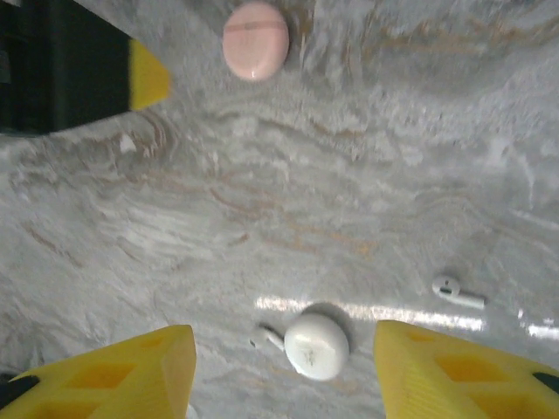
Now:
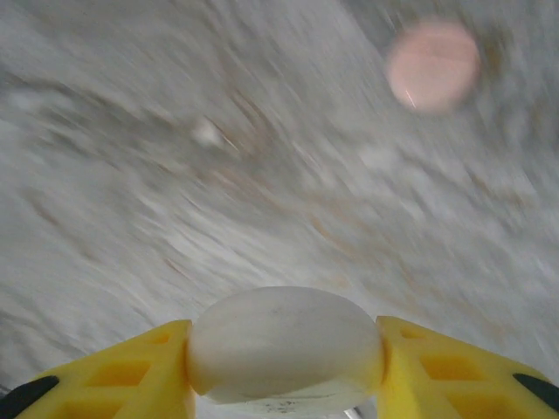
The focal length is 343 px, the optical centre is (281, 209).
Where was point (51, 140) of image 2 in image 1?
[28, 178]
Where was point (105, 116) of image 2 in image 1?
[57, 149]
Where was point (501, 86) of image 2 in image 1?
[319, 40]
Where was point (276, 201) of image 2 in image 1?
[187, 184]
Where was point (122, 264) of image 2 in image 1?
[101, 264]
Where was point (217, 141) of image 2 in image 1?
[135, 147]
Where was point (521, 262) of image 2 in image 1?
[371, 186]
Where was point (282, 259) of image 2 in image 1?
[204, 231]
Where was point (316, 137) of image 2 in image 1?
[200, 123]
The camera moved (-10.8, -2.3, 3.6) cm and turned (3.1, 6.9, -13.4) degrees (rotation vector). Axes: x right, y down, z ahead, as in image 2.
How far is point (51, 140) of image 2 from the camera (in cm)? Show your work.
Match in image 1: (28, 178)
Lens distortion: small
Corrected for the turn = (28, 178) rotated by (-3.1, -6.9, 13.4) degrees = (-25, 126)
Disparity in x = -25 − 51 = -76 px
Pixels from centre = -25 − 281 = -306 px
Depth = (focal length × move right − pixels from centre × move ahead) ÷ disparity = (343 × (-10.8) − (-306) × 3.6) ÷ (-76) = (-3704.4 − (-1101.6)) ÷ (-76) = -2602.8 ÷ (-76) = 34.2 cm
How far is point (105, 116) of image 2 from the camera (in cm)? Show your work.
Match in image 1: (57, 149)
Lens distortion: small
Corrected for the turn = (57, 149) rotated by (-3.1, -6.9, 13.4) degrees = (17, 104)
Disparity in x = 17 − 105 = -88 px
Pixels from centre = 17 − 281 = -264 px
Depth = (focal length × move right − pixels from centre × move ahead) ÷ disparity = (343 × (-10.8) − (-264) × 3.6) ÷ (-88) = (-3704.4 − (-950.4)) ÷ (-88) = -2754 ÷ (-88) = 31.3 cm
